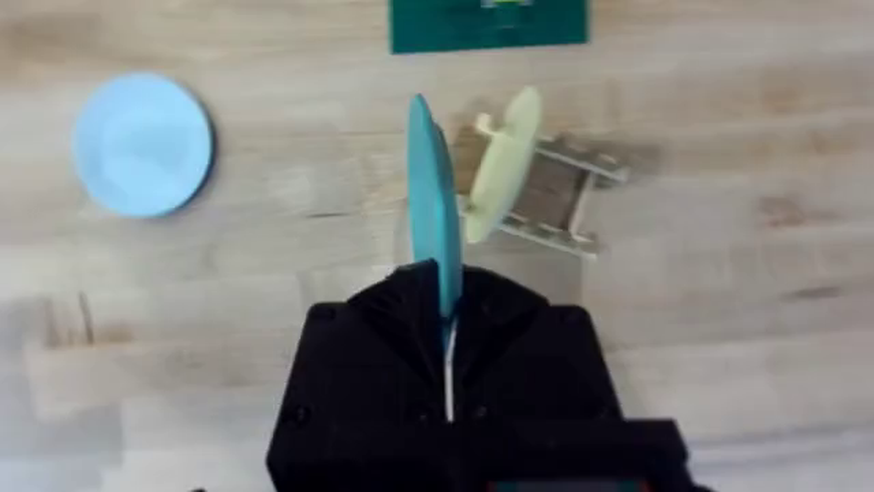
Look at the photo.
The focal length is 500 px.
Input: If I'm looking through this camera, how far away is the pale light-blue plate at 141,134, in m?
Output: Approx. 0.412m.
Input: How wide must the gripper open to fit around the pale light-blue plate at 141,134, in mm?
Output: Approx. 115mm.
